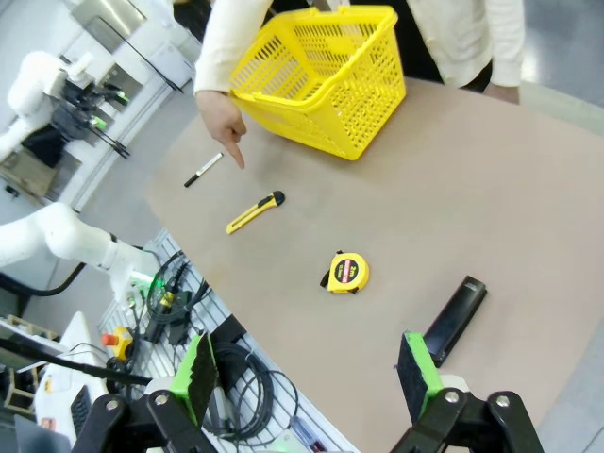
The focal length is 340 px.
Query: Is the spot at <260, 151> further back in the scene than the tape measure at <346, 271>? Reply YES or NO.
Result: YES.
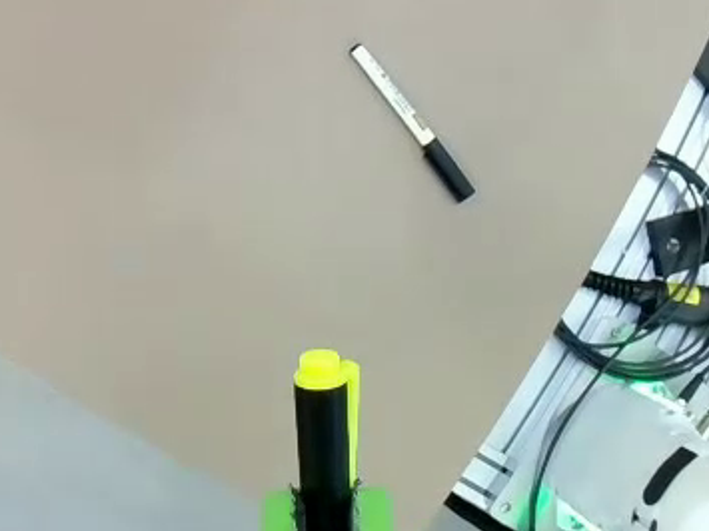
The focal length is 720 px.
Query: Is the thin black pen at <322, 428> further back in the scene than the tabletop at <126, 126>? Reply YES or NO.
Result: NO.
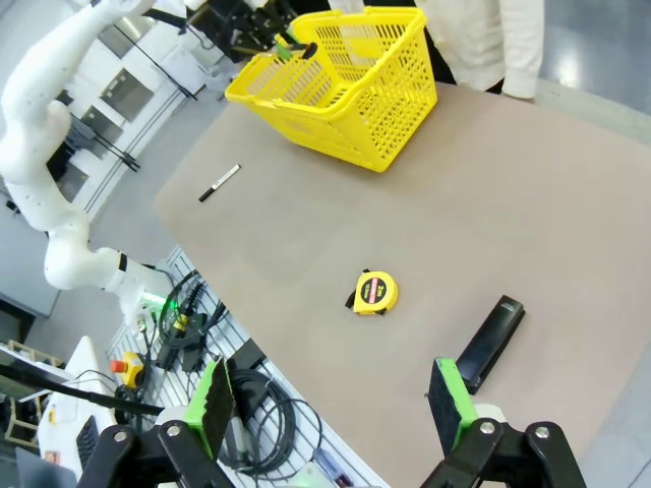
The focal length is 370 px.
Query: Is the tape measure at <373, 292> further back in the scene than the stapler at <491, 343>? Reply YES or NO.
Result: YES.
